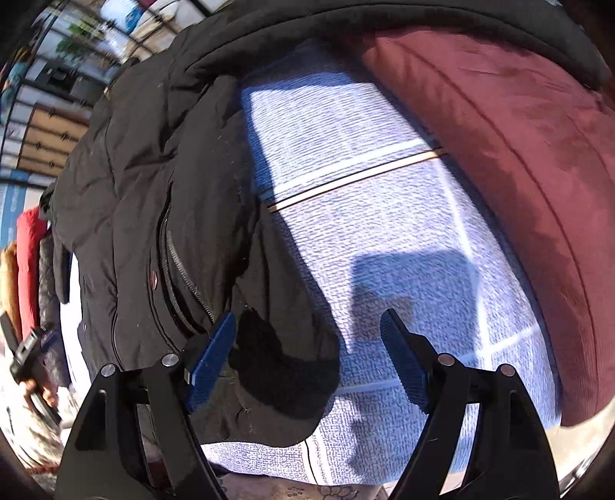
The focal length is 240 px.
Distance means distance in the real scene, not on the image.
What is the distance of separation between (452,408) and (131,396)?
0.102 metres

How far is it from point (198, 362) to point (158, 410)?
0.087 ft

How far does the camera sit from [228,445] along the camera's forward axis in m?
0.177

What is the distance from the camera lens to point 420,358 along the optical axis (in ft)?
0.236

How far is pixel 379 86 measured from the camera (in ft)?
0.576

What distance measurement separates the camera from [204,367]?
7.2cm

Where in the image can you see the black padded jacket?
(154,200)

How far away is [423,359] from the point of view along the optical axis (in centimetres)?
7.1

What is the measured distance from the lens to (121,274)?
196 millimetres

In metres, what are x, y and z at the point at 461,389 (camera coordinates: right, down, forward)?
(0.048, 0.042, 0.052)

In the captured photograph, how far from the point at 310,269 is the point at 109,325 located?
0.833 feet

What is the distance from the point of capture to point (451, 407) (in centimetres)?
4.6

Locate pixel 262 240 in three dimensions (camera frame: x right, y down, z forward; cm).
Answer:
(-3.1, -0.8, 16.3)

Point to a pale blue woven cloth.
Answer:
[384,215]

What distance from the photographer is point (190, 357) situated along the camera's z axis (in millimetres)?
73

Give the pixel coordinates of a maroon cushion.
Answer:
(519, 173)
